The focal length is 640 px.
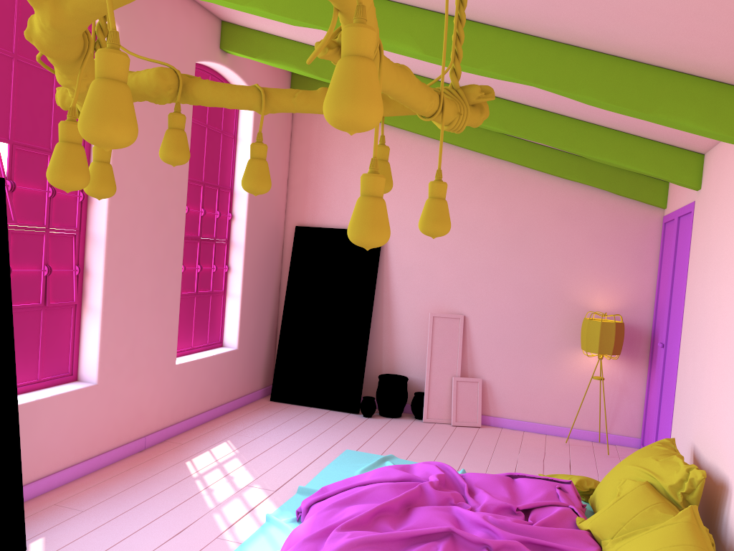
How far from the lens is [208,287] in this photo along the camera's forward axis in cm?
698

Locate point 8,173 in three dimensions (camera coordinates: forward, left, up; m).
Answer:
(4.36, 2.46, 0.75)

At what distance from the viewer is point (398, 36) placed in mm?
3987

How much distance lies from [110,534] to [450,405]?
4.30 m

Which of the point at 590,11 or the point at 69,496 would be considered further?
the point at 69,496

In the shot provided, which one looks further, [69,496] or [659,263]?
[659,263]

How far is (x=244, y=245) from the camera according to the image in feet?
23.9

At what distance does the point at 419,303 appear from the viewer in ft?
25.4

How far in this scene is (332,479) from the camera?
535 cm

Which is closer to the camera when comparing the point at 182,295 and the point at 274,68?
the point at 182,295

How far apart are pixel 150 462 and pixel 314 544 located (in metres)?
2.44

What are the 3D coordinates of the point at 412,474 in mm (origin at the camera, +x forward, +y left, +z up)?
(4396, -315, -1325)

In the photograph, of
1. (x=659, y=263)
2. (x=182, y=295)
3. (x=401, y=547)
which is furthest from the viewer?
(x=659, y=263)

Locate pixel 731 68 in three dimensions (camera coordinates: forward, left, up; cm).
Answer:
(324, -186, 109)

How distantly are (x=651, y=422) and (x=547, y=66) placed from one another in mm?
4360

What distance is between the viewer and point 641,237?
7.01 m

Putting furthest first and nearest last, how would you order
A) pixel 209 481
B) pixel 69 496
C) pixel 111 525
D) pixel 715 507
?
pixel 209 481 > pixel 69 496 > pixel 111 525 > pixel 715 507

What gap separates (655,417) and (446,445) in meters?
2.07

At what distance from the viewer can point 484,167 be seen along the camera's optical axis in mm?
7490

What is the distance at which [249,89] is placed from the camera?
2.15m

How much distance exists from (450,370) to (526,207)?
6.88 feet

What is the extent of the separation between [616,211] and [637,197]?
279mm

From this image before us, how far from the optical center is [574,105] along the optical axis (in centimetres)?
499
